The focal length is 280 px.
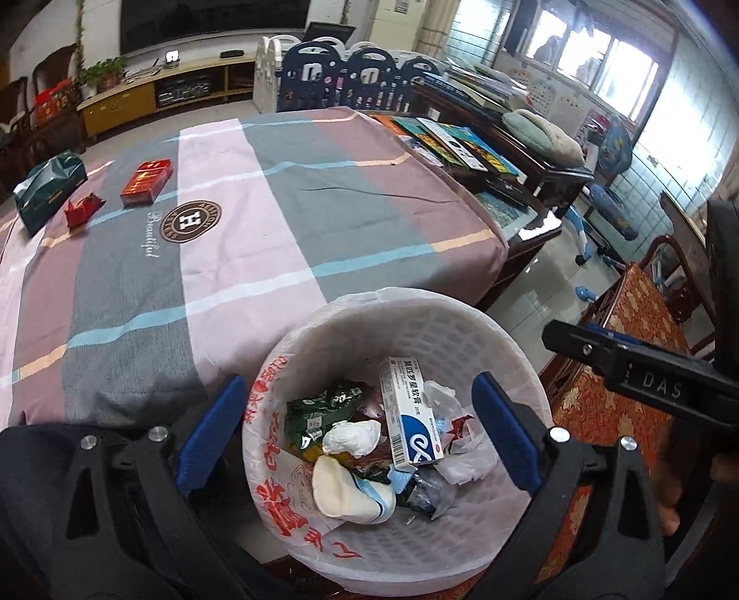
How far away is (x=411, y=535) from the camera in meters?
0.228

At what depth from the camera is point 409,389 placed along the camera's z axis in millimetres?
305

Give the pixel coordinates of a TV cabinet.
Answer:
(139, 97)

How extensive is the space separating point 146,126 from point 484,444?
8.314 feet

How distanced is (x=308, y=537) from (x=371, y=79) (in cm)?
191.8

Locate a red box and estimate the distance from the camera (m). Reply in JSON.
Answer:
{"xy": [147, 181], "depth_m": 0.298}

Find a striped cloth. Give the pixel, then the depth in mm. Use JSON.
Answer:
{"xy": [287, 222], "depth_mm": 318}

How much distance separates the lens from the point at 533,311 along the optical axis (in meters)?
0.977

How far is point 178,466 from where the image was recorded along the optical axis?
0.056 metres

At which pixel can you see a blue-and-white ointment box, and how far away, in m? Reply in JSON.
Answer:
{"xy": [409, 411], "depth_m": 0.285}

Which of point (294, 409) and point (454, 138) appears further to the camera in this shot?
point (454, 138)

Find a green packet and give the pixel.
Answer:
(49, 189)

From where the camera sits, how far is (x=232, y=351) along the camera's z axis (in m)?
0.218

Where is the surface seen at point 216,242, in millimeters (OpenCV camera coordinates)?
(-155, -60, 281)

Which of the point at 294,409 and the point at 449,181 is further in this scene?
the point at 449,181

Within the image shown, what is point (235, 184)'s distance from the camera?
0.348 m

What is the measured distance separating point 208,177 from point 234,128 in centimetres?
20.2

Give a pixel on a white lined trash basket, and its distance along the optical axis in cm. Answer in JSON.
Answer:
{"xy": [416, 319], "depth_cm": 29.0}

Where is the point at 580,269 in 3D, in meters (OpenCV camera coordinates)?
(1.313, -0.157, 1.283)

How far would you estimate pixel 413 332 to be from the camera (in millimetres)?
306

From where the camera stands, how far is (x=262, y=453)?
0.172 metres

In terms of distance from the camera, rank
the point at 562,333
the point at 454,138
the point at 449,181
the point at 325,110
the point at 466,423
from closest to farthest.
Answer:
1. the point at 562,333
2. the point at 466,423
3. the point at 449,181
4. the point at 454,138
5. the point at 325,110

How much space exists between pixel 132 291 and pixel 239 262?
12.3cm
